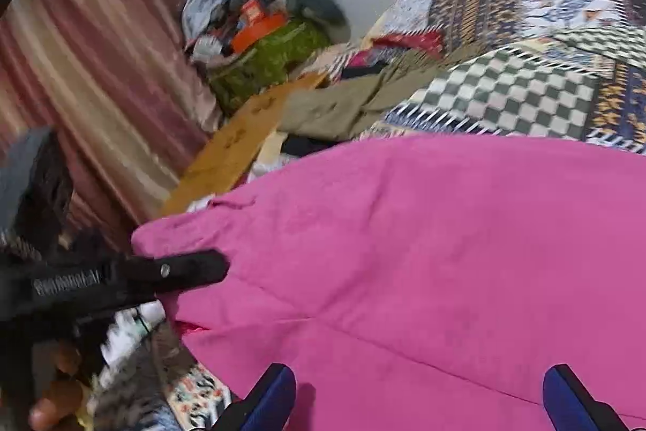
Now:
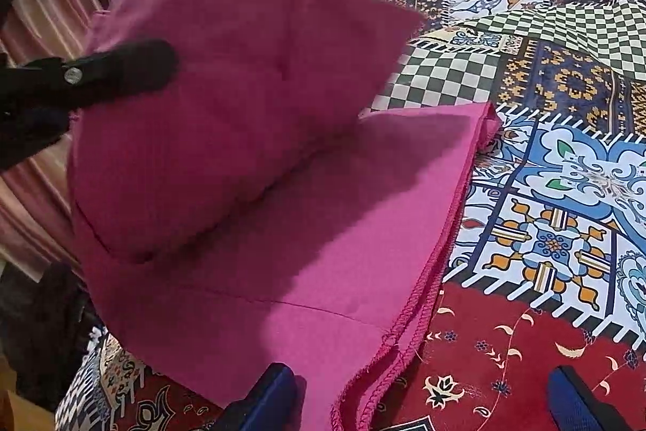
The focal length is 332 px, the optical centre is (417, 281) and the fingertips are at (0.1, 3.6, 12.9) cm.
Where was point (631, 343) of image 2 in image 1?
out of view
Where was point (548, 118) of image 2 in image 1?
[640, 150]
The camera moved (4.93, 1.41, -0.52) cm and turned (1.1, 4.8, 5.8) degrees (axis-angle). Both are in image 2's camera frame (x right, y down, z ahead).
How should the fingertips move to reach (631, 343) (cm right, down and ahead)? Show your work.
Match in image 1: out of view, so can't triangulate
Depth by eye ≈ 12.2 cm
Right of the camera ≈ 9.4 cm
Down from the camera ≈ 2.7 cm
Offset = (right, down, depth) - fingertips = (9.4, 2.7, 12.2) - (0.1, 3.6, 12.9) = (9.3, -0.9, -0.7) cm
Between the fingers? no
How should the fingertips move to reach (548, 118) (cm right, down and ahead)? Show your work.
Match in image 1: (640, 150)
Lens distortion: too large to triangulate
Depth by eye ≈ 25.0 cm
Right of the camera ≈ 11.5 cm
Down from the camera ≈ -14.4 cm
Offset = (right, down, depth) - fingertips = (11.5, -14.4, 25.0) - (0.1, 3.6, 12.9) = (11.4, -18.0, 12.1) cm
Between the fingers? no
